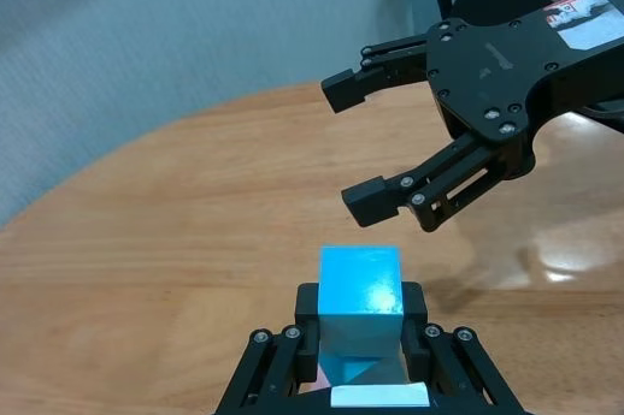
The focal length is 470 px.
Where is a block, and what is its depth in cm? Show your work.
Position in the image: (360, 277)
Edges: (359, 357), (361, 246)
Size in pixels = √((361 − 359)² + (357 − 246)²) = 111 px
Physical size ≈ 4.1 cm
Depth = focal length × physical size / size in pixels = 470 × 4.1 / 111 = 17.4 cm
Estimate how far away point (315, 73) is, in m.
0.880
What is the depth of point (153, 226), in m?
0.368
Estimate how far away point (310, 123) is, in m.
0.413
